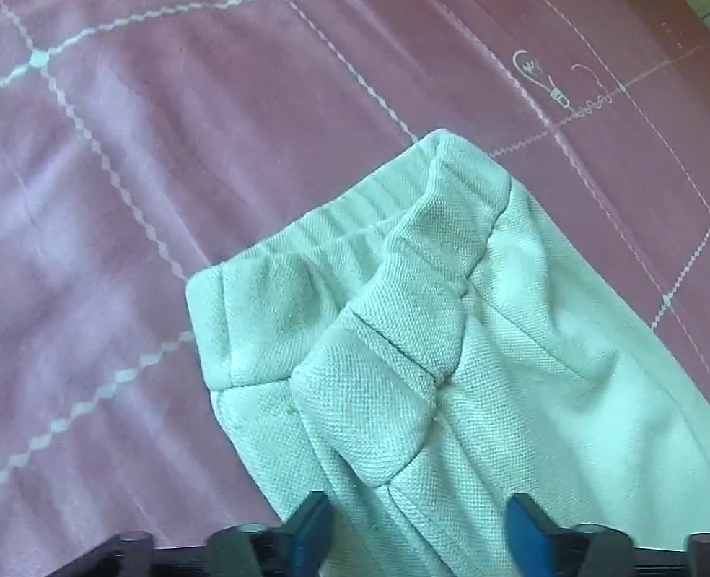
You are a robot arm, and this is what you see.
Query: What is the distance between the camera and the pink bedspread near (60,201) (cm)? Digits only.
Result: 17.4
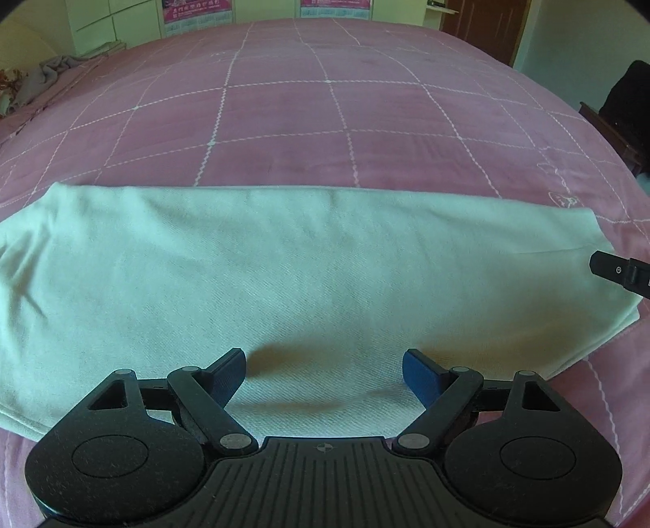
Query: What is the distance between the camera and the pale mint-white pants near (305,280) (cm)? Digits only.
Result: 19.8
